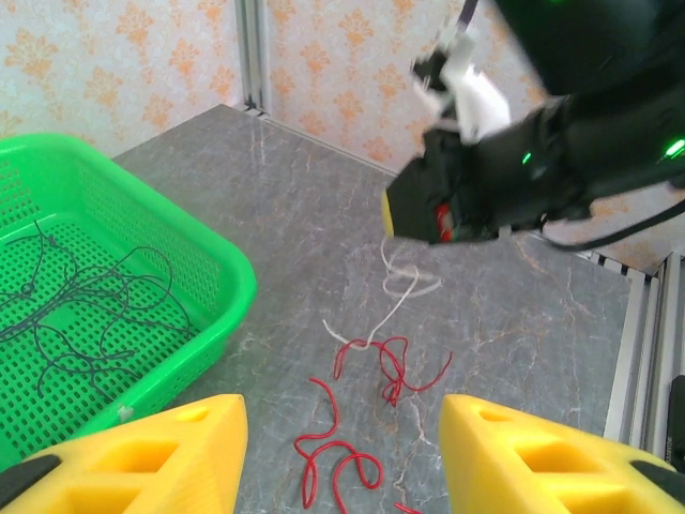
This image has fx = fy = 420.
**Question:** Along the approach axis only, how far from the fingertips to the green basket at [230, 290]? In centimeters, please. Round it.
**Answer:** Close to 25 cm.

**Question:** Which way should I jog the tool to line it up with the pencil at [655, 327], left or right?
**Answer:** I don't see a pencil.

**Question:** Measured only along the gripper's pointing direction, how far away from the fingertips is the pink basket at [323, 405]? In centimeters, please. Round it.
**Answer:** I can't spot any pink basket.

